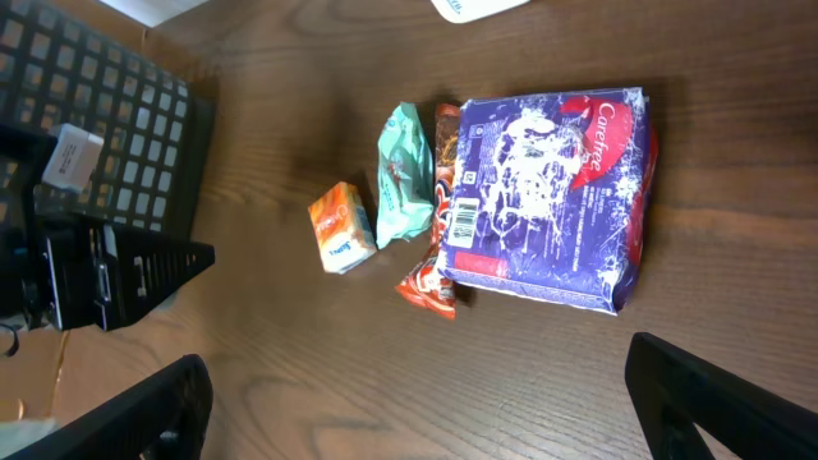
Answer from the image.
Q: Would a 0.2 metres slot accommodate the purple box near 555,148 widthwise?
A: Yes.
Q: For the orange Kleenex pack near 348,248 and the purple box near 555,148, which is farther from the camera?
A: orange Kleenex pack
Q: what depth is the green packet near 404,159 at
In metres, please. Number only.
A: 0.346
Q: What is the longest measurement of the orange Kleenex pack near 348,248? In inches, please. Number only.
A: 3.0
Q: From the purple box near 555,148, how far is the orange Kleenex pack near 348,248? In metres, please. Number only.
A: 0.201
